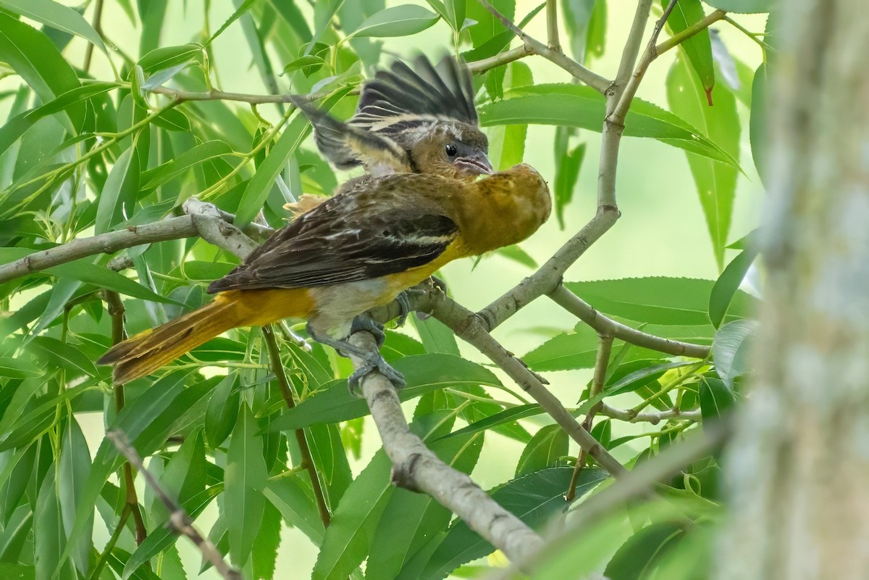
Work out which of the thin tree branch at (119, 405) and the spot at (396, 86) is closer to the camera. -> thin tree branch at (119, 405)
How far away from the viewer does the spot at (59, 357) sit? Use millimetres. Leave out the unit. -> 518
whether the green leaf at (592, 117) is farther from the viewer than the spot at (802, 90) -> Yes
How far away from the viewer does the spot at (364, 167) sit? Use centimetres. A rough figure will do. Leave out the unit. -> 63
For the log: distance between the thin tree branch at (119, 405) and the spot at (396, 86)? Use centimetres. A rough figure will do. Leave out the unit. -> 21
